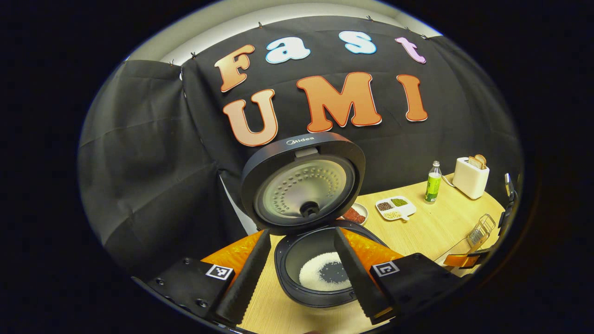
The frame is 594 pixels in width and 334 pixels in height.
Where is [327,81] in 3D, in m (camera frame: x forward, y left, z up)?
(0.549, -0.135, 0.441)

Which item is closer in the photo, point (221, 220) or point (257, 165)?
point (257, 165)

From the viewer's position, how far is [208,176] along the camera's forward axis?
813 millimetres

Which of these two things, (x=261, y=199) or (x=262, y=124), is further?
(x=262, y=124)

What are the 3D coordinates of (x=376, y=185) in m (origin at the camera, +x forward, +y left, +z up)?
(0.671, -0.397, -0.098)

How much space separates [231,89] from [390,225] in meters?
1.07

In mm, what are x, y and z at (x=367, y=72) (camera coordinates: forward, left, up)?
(481, -320, 499)

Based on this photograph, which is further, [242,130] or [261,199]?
[242,130]

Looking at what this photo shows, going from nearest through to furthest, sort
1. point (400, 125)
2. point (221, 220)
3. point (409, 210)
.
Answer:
point (409, 210) → point (400, 125) → point (221, 220)

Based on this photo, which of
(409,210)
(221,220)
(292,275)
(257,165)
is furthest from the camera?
(221,220)

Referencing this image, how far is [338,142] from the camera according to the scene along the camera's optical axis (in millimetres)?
195

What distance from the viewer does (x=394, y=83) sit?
465 mm

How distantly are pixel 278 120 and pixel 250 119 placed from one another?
0.541ft

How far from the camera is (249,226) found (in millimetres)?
1130

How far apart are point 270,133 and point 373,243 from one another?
0.72m

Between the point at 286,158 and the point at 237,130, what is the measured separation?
2.313 ft

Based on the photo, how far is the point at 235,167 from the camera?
0.93 m

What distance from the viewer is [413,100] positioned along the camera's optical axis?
0.46 meters

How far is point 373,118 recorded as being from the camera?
566 mm

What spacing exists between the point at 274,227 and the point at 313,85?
64.4cm

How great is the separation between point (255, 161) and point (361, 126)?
558 mm

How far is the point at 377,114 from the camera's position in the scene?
0.55m

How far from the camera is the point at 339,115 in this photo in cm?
59.7
